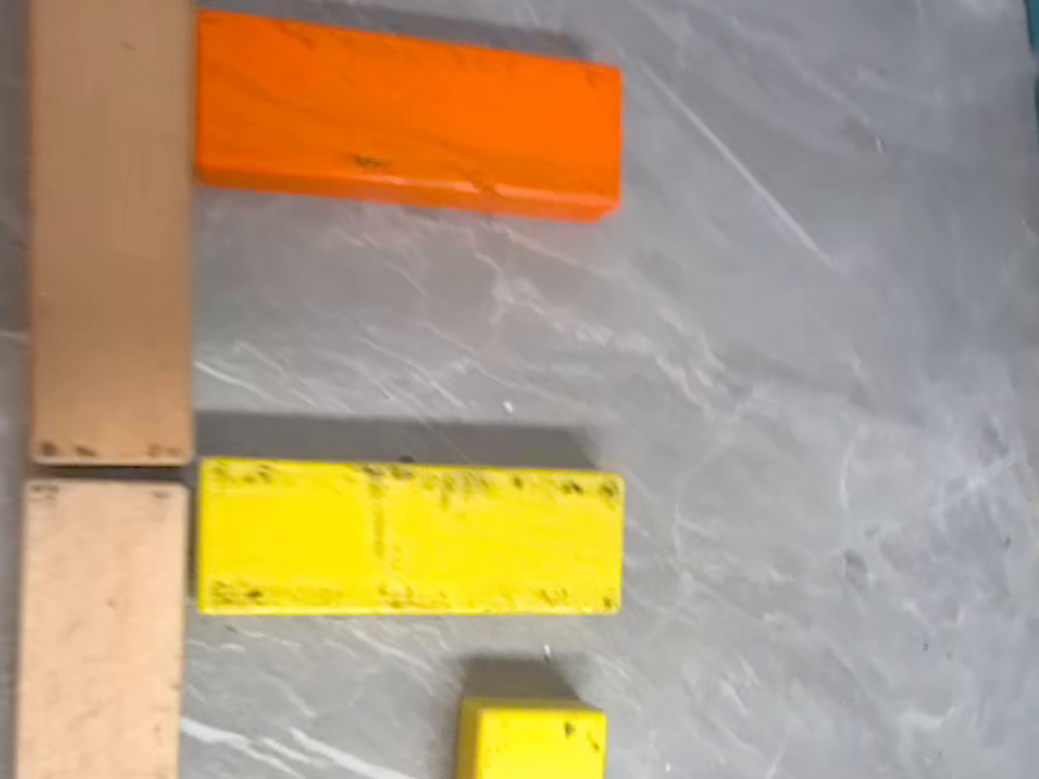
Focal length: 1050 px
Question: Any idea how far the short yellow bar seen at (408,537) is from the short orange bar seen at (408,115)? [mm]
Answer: about 79mm

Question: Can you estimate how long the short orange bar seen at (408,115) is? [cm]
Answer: about 8.7cm

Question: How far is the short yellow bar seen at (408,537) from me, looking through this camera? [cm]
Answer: about 21.1cm

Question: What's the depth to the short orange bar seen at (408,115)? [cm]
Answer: about 20.9cm

